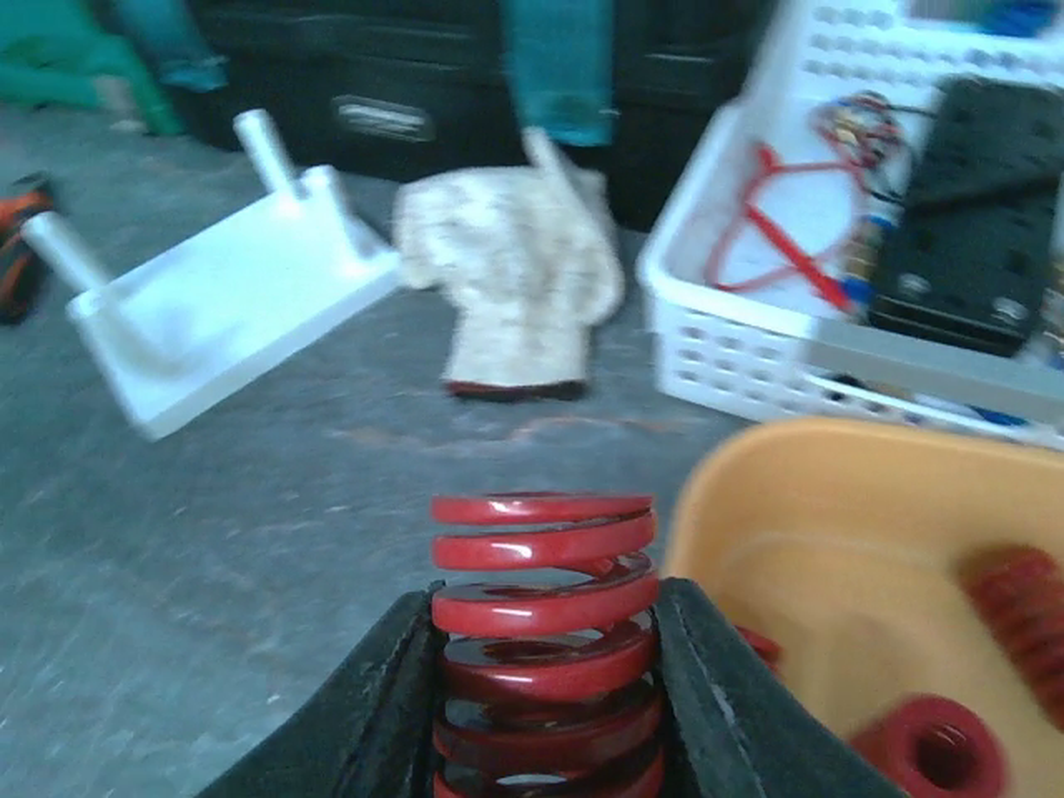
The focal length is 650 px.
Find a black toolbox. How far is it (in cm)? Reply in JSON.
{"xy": [389, 90], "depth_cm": 34.9}
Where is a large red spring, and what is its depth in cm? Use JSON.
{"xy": [552, 710], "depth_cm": 7.7}
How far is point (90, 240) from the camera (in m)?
0.427
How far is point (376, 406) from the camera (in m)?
0.320
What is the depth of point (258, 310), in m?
0.346
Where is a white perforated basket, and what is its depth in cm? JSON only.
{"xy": [758, 356], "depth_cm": 24.8}
